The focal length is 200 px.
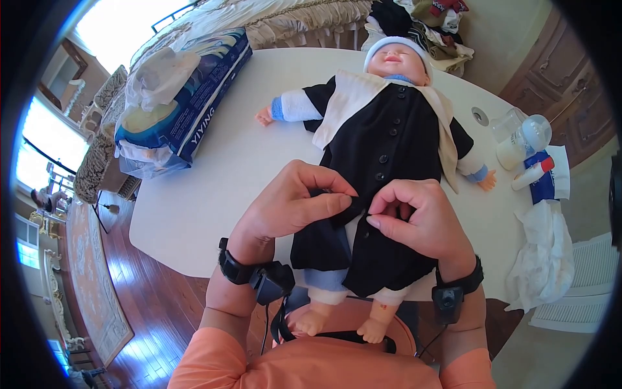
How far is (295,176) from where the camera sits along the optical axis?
172 mm

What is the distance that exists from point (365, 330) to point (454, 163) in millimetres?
290

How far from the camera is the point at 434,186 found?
15.7cm

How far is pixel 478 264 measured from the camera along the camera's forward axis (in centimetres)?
16.7

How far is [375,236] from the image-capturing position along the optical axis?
19.8 cm

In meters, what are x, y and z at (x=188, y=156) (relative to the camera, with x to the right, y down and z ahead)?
(-0.244, -0.083, 0.304)

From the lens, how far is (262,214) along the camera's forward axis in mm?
171

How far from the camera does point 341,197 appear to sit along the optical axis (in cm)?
18.0

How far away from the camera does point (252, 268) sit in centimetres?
20.5

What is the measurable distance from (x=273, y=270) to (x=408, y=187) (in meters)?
0.16

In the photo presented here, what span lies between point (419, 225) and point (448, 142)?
18.1 centimetres

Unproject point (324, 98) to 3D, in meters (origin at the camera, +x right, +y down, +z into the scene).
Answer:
(0.007, -0.163, 0.287)

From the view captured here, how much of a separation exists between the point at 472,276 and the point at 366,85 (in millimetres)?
286

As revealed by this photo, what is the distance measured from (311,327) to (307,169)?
182 mm

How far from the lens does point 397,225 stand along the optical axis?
0.18 meters

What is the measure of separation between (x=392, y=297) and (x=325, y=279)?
0.302 ft

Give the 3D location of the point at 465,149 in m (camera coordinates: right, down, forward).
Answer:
(0.241, -0.086, 0.259)

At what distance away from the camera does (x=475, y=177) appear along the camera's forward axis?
271 mm
